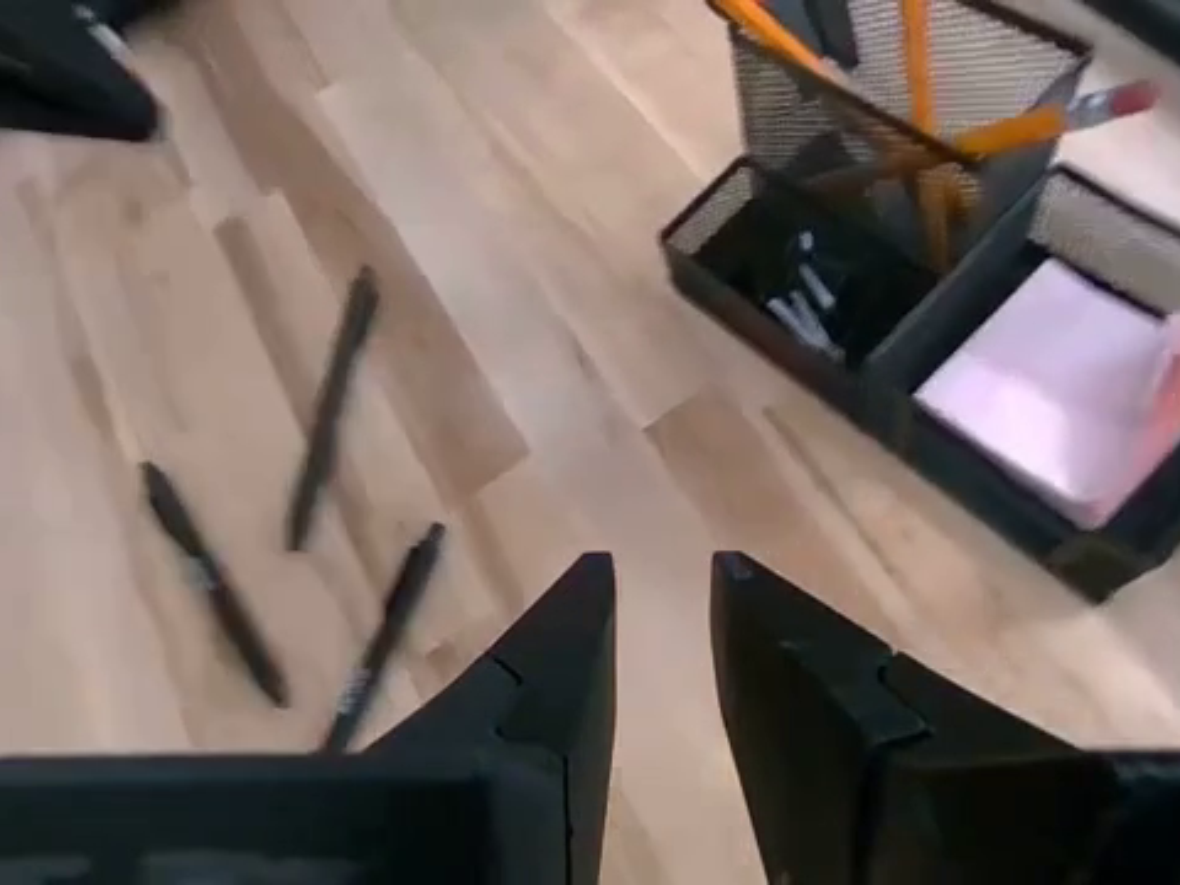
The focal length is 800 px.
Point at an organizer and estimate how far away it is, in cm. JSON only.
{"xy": [1070, 222], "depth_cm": 29.1}
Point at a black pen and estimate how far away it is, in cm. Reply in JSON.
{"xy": [234, 625], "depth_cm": 33.5}
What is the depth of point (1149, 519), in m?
0.266
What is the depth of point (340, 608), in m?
0.331
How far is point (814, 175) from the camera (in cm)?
30.1
